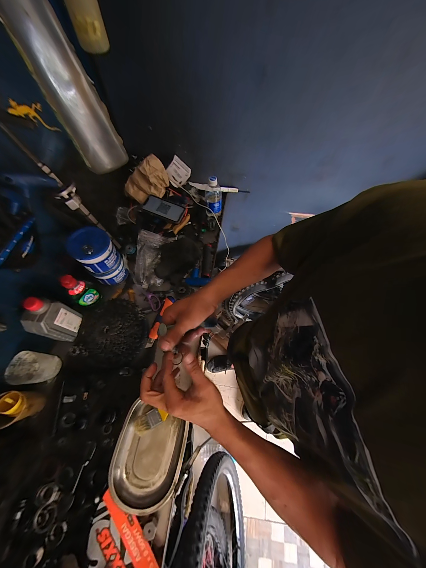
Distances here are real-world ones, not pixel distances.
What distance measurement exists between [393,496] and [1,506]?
717mm

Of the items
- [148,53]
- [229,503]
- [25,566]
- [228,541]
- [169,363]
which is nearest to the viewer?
[169,363]

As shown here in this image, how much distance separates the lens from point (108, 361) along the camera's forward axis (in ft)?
1.74

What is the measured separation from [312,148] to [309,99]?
21.6cm

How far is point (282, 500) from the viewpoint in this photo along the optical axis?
10.75 inches

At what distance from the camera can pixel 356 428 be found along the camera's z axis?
18.7 centimetres

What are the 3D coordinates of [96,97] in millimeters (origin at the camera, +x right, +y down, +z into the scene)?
(-137, -218, 220)

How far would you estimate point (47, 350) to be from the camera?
52.2cm

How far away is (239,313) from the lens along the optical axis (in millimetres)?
1334

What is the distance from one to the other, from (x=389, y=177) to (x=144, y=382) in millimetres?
1065

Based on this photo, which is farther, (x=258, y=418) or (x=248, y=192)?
(x=248, y=192)

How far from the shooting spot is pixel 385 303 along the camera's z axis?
7.03 inches

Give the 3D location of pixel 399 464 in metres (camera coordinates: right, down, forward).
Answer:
(0.154, 0.149, 0.155)

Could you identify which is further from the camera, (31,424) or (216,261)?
(216,261)

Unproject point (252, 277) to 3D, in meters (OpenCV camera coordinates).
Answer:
(0.087, -0.013, 0.414)

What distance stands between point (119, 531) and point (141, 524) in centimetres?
4.2

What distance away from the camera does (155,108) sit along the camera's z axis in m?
0.61

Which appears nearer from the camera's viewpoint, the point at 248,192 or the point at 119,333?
the point at 119,333

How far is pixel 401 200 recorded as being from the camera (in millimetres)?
187

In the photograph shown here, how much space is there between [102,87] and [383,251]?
0.88 metres

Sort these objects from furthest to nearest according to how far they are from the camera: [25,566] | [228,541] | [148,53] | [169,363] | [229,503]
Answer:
[229,503], [228,541], [148,53], [25,566], [169,363]

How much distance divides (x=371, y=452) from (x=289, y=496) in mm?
188

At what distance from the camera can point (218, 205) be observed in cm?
73.1
